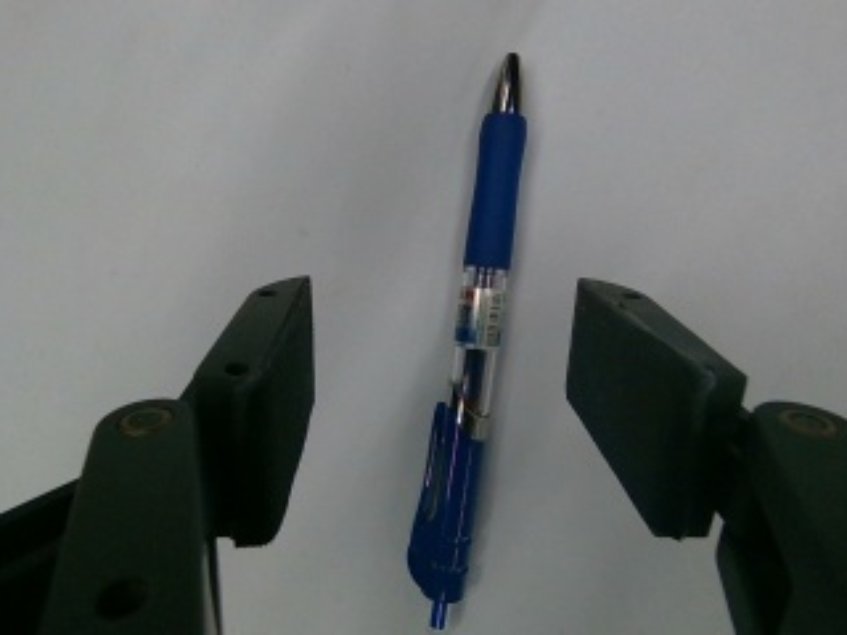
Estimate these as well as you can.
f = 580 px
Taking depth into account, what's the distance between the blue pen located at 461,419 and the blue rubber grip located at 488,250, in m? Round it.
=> I get 0.04 m.
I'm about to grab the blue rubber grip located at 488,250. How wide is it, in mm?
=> 11 mm
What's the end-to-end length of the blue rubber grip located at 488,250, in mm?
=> around 38 mm
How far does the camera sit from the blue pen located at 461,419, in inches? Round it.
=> I'd estimate 6 in.
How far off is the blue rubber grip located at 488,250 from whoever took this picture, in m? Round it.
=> About 0.15 m from the camera.
